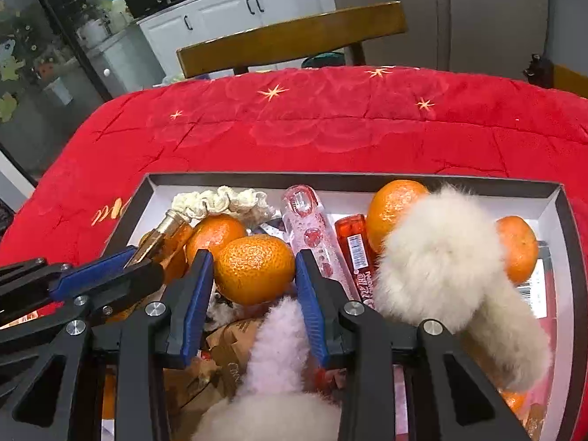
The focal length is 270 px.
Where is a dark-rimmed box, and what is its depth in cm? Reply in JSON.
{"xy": [343, 179], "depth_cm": 15.3}
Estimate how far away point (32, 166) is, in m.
1.172
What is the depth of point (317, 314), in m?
0.077
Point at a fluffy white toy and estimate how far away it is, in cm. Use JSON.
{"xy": [441, 262], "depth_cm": 7.4}
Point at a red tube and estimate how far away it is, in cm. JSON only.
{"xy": [354, 247], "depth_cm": 14.0}
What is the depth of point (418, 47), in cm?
78.9
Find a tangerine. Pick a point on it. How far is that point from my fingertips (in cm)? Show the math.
Where the fingertips would meet: at (255, 262), depth: about 12.9 cm
Tangerine: at (254, 276), depth: about 10.7 cm
Ahead = object depth - fingertip depth = 10.7 - 12.9 = -2.2 cm
Right of the fingertips: about -0.1 cm
Down from the fingertips: about 0.0 cm
Straight-line distance = sqrt(ahead^2 + right^2 + down^2) = sqrt((-2.2)^2 + (-0.1)^2 + 0.0^2) = 2.2 cm
